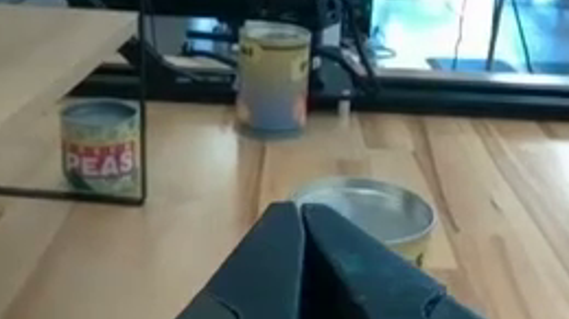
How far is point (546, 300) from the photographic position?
0.455m

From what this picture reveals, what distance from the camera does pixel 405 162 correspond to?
642mm

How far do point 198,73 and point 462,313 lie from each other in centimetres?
74.5

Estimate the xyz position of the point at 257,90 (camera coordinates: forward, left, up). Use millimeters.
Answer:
(663, 27, 66)

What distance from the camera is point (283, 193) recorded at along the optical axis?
1.871 feet

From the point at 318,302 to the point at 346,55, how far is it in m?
0.729

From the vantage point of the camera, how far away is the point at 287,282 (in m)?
0.079

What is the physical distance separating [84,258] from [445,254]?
0.243 m

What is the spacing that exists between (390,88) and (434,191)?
23.5cm

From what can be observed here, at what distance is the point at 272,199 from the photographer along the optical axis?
1.841 feet

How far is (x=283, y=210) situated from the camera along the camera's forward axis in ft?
0.338

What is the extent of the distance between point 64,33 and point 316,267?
1.181 ft

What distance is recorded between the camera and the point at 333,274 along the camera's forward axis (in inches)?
3.34

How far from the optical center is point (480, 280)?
1.544 feet

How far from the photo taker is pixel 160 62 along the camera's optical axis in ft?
2.472

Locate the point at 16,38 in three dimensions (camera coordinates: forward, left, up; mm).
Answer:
(399, 156, 71)

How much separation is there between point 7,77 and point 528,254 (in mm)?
365

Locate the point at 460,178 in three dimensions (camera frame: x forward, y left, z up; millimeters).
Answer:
(619, -149, -15)
